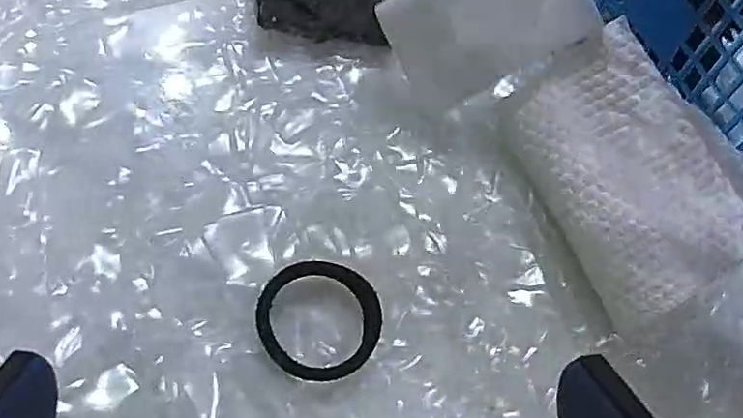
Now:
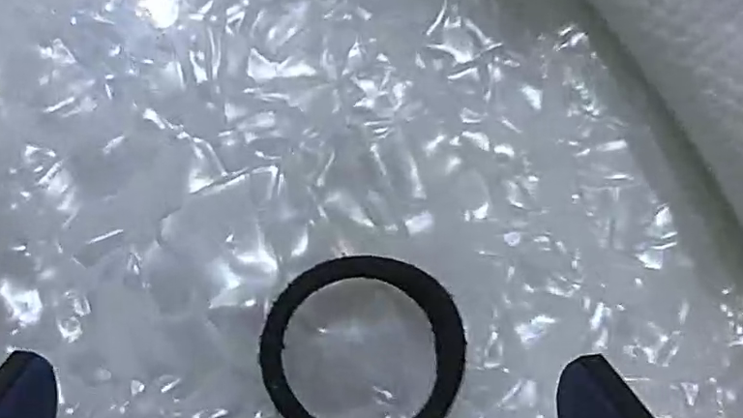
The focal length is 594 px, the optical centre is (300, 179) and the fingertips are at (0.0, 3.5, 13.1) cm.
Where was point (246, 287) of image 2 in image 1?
[252, 273]
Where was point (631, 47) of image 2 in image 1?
[522, 159]
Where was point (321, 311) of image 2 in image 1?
[297, 290]
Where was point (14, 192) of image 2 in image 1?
[111, 195]
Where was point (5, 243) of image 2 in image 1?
[100, 226]
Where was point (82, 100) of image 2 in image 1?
[163, 147]
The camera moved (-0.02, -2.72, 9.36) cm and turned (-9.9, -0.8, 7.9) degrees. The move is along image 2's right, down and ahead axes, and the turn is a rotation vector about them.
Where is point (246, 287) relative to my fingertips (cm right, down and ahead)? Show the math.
In image 1: (252, 273)
Lens distortion: small
With the camera's turn undone = (252, 273) rotated by (9.9, 0.8, -7.9) degrees = (267, 175)
Parallax in y = 175 − 287 = -112 px
Pixels from centre = 175 − 179 = -4 px
Depth = (focal length × move down − pixels from centre × move ahead) ÷ parallax = (594 × (-2.72) − (-4) × 9.36) ÷ (-112) = (-1615.68 − (-37.44)) ÷ (-112) = -1578.24 ÷ (-112) = 14.1 cm
Right of the camera = (x − centre x) × depth ÷ focal length = (246 − 300) × 14.1 ÷ 594 = -1.3 cm
Down from the camera = (y − centre y) × depth ÷ focal length = (287 − 179) × 14.1 ÷ 594 = 2.6 cm
From the fingertips = (right, down, depth) − fingertips = (-1.3, 2.6, 14.1) − (0.0, 3.5, 13.1) = (-1.3, -0.9, 1.0) cm
Between the fingers? maybe
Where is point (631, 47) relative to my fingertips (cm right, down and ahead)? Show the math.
In image 1: (522, 159)
Lens distortion: too large to triangulate
Depth by eye ≈ 15.8 cm
Right of the camera ≈ 10.1 cm
Down from the camera ≈ -4.0 cm
From the fingertips = (right, down, depth) − fingertips = (10.1, -4.0, 15.8) − (0.0, 3.5, 13.1) = (10.1, -7.5, 2.7) cm
Between the fingers? no
